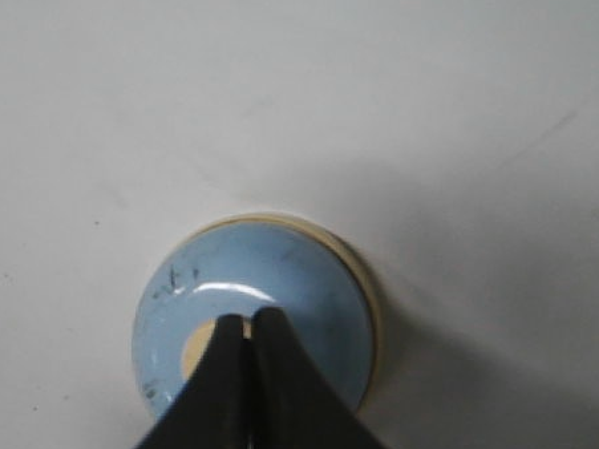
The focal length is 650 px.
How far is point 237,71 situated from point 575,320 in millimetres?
111

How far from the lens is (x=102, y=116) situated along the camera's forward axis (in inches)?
7.50

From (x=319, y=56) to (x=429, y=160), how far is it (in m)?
0.042

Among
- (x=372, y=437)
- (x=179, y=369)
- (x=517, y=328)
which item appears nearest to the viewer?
(x=372, y=437)

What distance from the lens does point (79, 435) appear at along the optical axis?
192mm

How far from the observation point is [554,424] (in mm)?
175

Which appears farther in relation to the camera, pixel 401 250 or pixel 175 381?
pixel 401 250

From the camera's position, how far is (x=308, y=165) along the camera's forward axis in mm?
182

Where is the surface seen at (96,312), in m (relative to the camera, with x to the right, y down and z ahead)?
(-0.060, 0.026, 0.191)

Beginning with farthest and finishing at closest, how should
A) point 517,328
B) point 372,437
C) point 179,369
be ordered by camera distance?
point 517,328 > point 179,369 > point 372,437

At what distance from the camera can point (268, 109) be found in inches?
7.22

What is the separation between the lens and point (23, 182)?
0.194 meters

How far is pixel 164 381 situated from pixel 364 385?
0.158 ft

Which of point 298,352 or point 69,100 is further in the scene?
point 69,100

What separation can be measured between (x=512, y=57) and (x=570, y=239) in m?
0.049

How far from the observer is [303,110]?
0.597ft

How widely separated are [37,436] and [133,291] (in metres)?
0.052

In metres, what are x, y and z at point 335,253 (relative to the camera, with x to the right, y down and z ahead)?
(0.009, 0.007, 0.173)

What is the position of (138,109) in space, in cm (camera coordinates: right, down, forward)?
(-4.7, -3.4, 18.9)

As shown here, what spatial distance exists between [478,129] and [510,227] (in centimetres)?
2.7

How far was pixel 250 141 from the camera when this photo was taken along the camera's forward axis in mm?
184

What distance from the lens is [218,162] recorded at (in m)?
0.185
